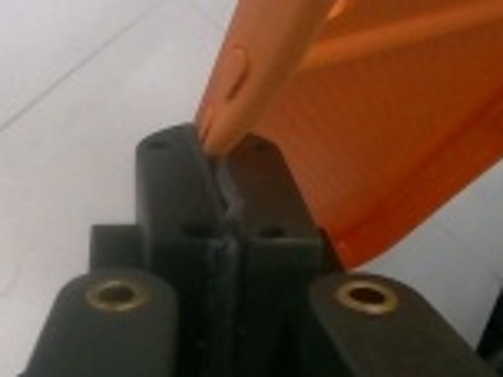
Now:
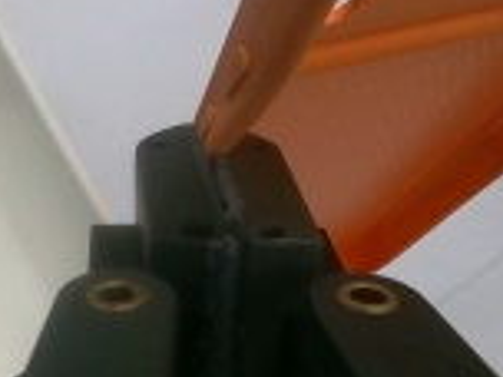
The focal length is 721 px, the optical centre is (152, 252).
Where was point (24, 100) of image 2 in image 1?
out of view
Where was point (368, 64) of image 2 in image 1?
moved
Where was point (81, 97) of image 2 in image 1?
out of view
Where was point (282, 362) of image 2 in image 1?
on the gripper
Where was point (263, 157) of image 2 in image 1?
on the gripper
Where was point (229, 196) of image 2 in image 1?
on the gripper
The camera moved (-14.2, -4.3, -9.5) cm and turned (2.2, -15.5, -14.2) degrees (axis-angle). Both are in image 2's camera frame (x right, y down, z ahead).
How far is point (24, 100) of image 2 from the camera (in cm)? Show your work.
Match in image 1: out of view, so can't triangulate
Estimated depth ≈ 28.0 cm
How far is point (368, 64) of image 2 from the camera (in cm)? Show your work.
Match in image 1: it moved, so can't triangulate
Estimated depth ≈ 11.9 cm
